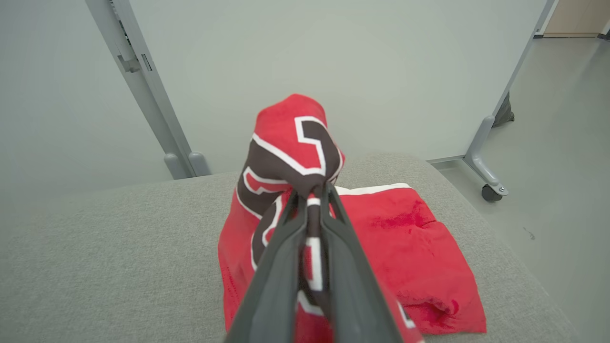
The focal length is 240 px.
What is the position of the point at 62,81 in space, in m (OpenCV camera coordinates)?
(-0.537, -0.197, 0.494)

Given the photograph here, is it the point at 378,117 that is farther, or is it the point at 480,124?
the point at 480,124

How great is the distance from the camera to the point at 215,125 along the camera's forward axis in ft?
2.032

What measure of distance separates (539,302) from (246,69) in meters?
0.620

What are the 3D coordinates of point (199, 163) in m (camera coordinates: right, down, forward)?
(-0.303, -0.020, 0.682)

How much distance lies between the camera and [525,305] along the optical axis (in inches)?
9.35

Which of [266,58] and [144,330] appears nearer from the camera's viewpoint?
[144,330]

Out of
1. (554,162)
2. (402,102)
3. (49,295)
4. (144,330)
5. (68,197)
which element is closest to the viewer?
(144,330)

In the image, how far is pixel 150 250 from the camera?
0.282 metres

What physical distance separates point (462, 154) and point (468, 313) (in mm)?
828

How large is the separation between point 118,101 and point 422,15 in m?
0.742

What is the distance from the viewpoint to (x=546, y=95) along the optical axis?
1544 millimetres

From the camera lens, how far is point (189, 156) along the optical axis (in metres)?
0.663

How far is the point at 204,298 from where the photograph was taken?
0.239 metres

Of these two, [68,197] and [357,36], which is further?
[357,36]

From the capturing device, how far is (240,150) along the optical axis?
68.2 centimetres

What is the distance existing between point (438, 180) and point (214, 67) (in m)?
0.510

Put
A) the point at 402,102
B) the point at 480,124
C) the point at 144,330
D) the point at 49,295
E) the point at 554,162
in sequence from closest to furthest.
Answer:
the point at 144,330, the point at 49,295, the point at 402,102, the point at 480,124, the point at 554,162

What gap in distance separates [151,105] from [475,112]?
37.22 inches

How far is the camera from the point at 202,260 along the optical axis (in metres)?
0.271

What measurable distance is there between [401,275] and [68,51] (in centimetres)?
72.0

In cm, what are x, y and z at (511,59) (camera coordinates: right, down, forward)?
(59.1, -31.6, 64.5)

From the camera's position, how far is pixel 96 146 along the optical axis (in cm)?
60.7
